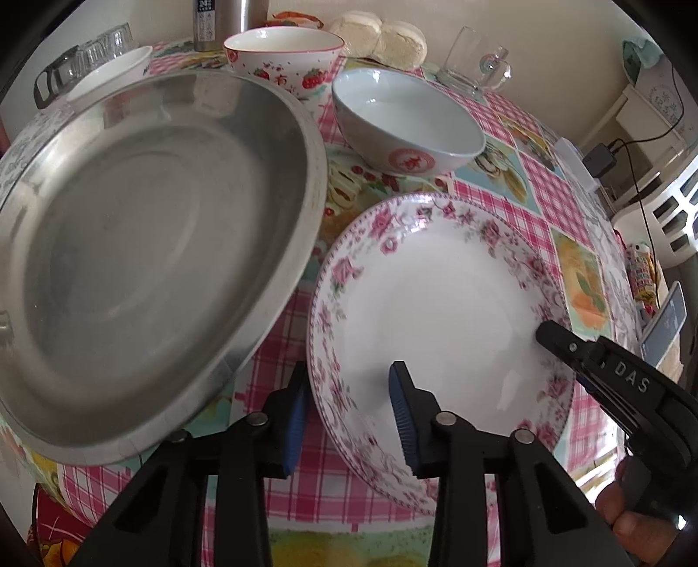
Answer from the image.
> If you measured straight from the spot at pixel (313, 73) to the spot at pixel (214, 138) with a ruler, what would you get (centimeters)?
11.4 centimeters
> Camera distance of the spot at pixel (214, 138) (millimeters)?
136 millimeters
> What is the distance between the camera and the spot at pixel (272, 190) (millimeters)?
122 millimeters
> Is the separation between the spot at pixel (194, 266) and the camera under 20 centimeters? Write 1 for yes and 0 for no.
1
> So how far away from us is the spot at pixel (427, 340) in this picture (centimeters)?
13.9 centimeters
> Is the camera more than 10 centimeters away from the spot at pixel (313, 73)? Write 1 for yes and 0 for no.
1
